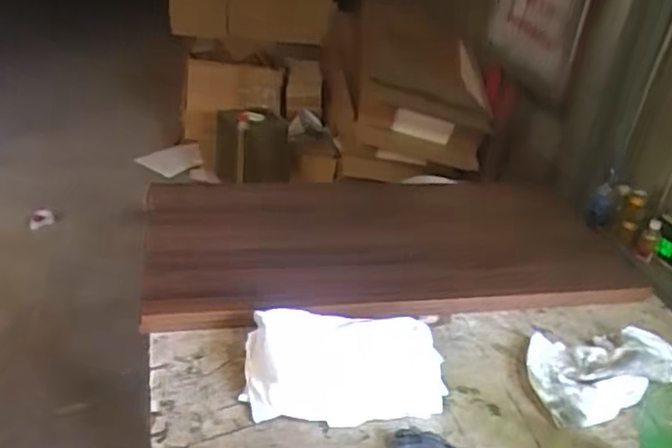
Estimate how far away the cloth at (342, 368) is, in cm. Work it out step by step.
Edge pixels: (244, 364), (442, 377)
Physical size ~ 24.3 cm
Apparent size = sqrt((442 - 244)**2 + (377 - 364)**2) = 198 px
Focal length ~ 610 px
Distance from the camera = focal length * physical size / apparent size = 610 * 24.3 / 198 = 74.9 cm
